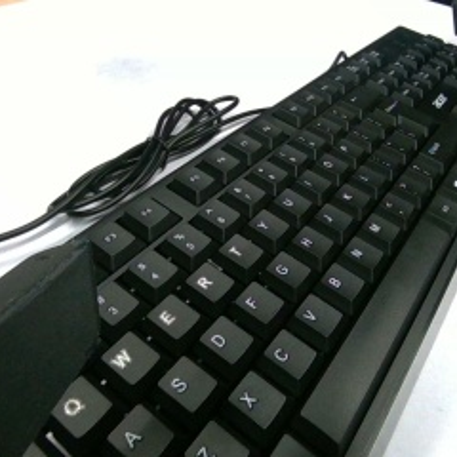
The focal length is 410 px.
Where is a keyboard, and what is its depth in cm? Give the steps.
Location: (277, 259)
Edge pixels: (135, 197), (425, 332)
Apparent size = √((425 − 135)² + (332 − 197)²) = 320 px
Real size ≈ 12.9 cm
Depth = focal length × real size ÷ apparent size = 410 × 12.9 ÷ 320 = 16.5 cm
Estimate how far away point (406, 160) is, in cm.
22.5
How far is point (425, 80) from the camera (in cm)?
29.4
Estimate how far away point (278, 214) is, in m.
0.184
